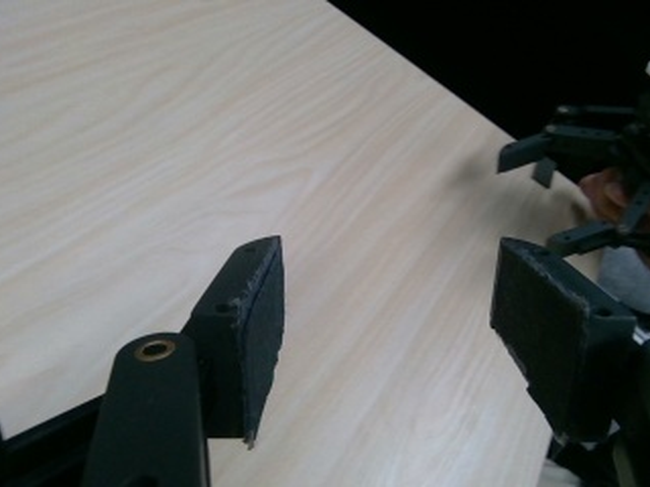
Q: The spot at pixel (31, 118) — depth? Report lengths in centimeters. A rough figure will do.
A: 28cm
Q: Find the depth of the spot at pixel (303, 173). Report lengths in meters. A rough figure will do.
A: 0.32m
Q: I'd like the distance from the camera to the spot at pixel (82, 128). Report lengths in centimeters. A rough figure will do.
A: 29cm
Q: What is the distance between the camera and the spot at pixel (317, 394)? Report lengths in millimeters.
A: 240mm
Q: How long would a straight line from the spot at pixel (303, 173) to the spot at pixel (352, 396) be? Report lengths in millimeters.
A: 161mm
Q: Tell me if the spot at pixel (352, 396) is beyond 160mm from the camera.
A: yes
